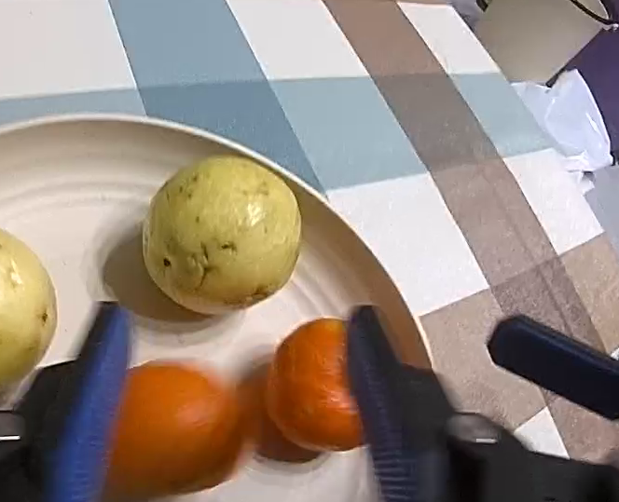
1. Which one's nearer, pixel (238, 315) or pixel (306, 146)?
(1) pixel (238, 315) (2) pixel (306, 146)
1
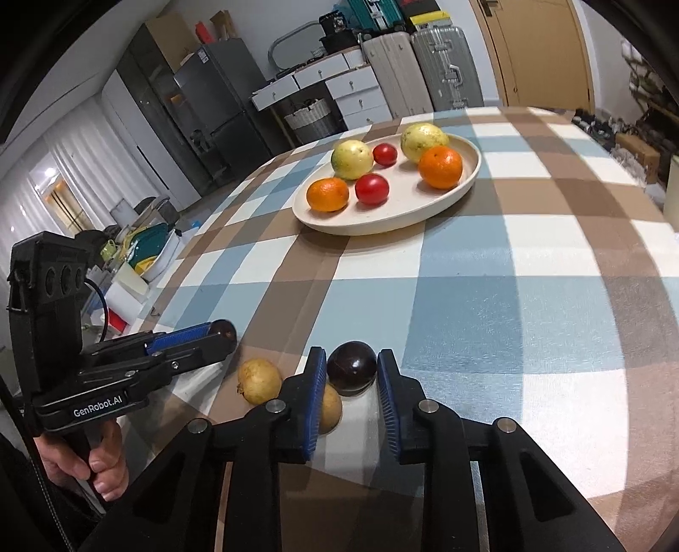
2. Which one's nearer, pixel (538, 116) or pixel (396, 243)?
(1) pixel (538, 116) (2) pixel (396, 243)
2
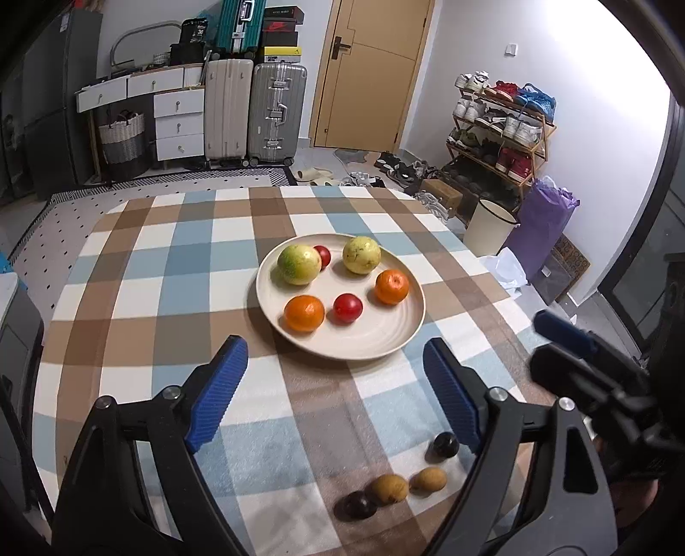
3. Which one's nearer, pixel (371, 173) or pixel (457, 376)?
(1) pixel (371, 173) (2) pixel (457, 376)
2
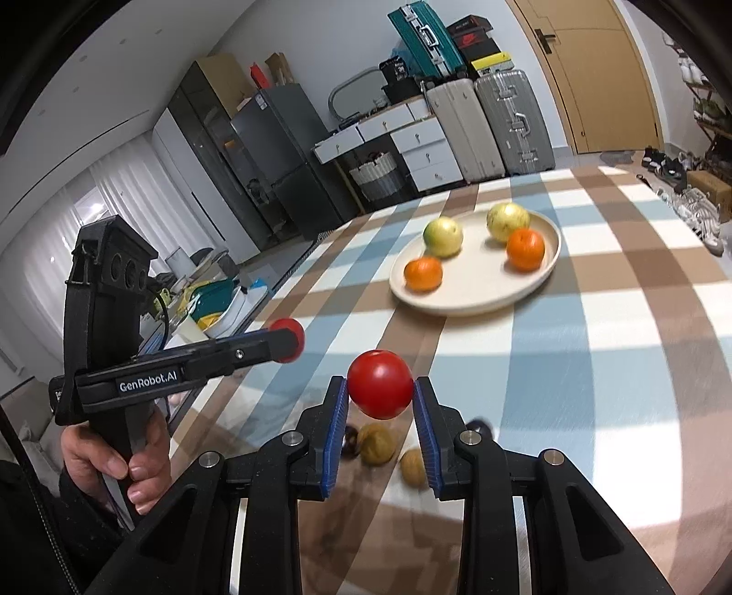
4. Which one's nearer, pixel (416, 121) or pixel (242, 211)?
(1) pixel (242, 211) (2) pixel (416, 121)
2
